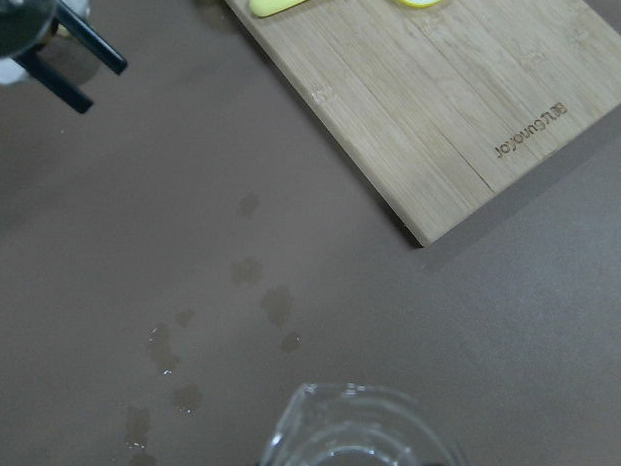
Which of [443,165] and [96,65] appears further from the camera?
[96,65]

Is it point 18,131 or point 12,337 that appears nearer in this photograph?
point 12,337

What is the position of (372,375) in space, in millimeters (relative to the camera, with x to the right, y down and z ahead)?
(44, 101, 332)

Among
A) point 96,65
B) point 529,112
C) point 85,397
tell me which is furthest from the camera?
point 96,65

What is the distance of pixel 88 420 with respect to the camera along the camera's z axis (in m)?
0.327

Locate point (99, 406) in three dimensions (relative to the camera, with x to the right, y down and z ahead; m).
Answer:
(-0.149, 0.123, 0.329)

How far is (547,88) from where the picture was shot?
1.205 feet

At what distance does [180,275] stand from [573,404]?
0.296 m

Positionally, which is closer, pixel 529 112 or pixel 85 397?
pixel 85 397

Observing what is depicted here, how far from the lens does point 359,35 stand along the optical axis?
38.2 centimetres

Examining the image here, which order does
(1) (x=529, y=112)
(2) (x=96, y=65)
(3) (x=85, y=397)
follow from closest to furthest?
(3) (x=85, y=397) → (1) (x=529, y=112) → (2) (x=96, y=65)

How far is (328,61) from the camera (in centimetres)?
37.7

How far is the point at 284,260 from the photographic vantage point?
0.354 metres

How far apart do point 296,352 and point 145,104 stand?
23.7cm

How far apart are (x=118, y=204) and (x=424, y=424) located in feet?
0.920

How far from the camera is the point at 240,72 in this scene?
0.395 meters

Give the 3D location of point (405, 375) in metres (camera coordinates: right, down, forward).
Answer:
(0.067, 0.101, 0.332)

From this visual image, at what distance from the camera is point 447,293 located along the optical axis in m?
0.346

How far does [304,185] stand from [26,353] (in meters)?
0.239

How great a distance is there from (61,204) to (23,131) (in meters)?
0.075

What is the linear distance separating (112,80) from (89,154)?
0.069 m

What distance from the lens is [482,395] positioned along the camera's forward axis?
12.91 inches

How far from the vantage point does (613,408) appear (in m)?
0.325
